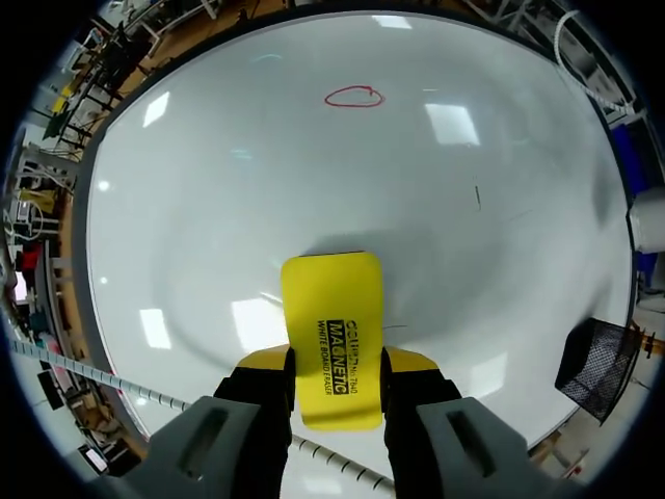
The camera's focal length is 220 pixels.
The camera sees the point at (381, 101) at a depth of 0.127m.
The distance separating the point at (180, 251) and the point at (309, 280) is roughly 0.116m.
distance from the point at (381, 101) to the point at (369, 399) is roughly 0.187m
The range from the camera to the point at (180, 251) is 0.136m.
